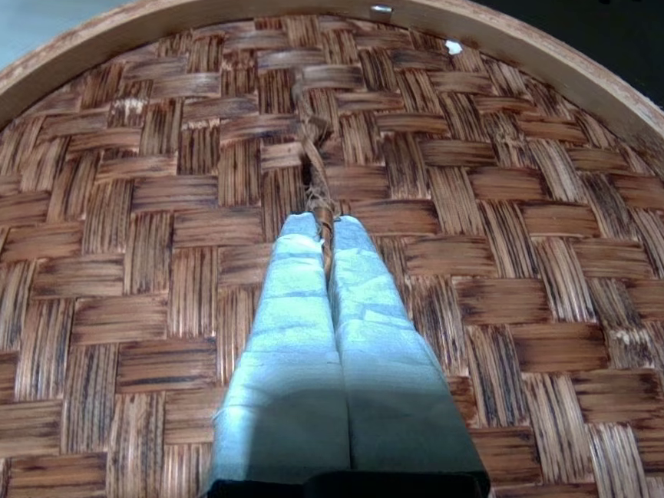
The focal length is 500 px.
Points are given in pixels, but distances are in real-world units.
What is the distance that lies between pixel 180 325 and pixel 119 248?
3.3 centimetres

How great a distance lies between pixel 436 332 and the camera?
143 mm

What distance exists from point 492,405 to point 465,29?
134mm

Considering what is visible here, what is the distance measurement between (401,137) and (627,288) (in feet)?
0.26

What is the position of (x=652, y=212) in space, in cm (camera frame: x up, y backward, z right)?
(1.1, -16.5, 9.8)

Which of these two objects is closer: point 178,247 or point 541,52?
point 178,247

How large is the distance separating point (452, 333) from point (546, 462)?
38 mm

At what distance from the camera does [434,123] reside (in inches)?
6.92

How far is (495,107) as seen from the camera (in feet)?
0.59

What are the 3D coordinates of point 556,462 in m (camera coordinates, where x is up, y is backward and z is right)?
(-0.054, -0.131, 0.056)

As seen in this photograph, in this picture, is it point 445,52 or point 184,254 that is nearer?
point 184,254

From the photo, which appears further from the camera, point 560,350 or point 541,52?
point 541,52

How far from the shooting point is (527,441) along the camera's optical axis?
13.2 centimetres

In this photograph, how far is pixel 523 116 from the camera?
18.0cm

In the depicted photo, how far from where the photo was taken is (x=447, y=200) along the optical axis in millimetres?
160

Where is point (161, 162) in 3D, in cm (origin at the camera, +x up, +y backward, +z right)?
(2.9, -16.4, -5.8)

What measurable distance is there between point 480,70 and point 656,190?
7.0cm

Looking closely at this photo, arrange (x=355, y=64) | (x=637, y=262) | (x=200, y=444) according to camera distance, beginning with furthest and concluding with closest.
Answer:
(x=355, y=64) → (x=637, y=262) → (x=200, y=444)

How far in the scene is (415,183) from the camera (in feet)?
0.53

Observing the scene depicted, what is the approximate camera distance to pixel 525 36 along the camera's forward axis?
183mm

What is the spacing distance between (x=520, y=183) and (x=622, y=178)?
0.03 meters

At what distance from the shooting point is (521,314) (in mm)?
144

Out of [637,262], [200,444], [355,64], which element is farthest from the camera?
[355,64]
